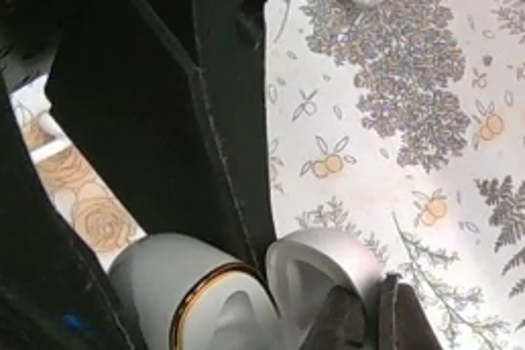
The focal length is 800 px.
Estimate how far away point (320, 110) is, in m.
0.421
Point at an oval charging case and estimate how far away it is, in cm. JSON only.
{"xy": [214, 332], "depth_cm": 14.0}
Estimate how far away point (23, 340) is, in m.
0.141
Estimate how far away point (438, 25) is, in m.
0.448
